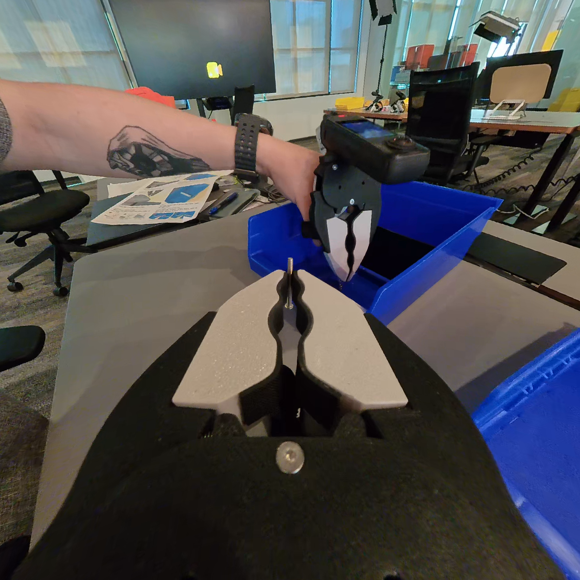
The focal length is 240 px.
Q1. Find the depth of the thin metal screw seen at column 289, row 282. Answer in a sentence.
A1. The z-distance from the camera to the thin metal screw seen at column 289, row 282 is 126 mm.

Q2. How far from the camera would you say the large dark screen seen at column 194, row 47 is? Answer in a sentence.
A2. Seen from the camera, the large dark screen seen at column 194, row 47 lies at a depth of 2681 mm.

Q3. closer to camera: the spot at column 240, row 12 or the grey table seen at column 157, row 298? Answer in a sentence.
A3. In the comparison between the spot at column 240, row 12 and the grey table seen at column 157, row 298, the closer to the camera is the grey table seen at column 157, row 298.

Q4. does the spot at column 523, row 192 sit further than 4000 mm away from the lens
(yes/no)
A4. no

